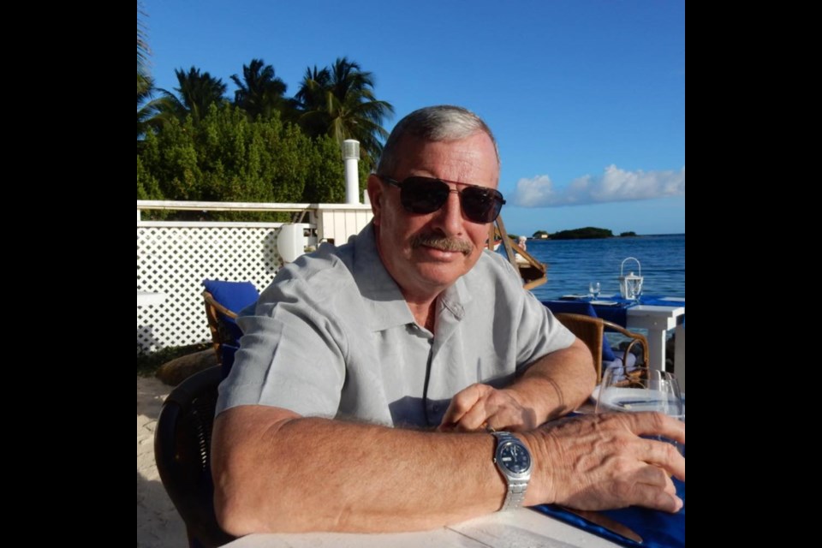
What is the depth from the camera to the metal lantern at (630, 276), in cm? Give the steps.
Edge pixels: (631, 256), (631, 301)
Actual size parallel to the image plane: about 39.3 cm
Size in the image = 301 - 256 = 45 px
Focal length: about 520 px
Distance = focal length * actual size / size in the image = 520 * 39.3 / 45 = 454.1 cm
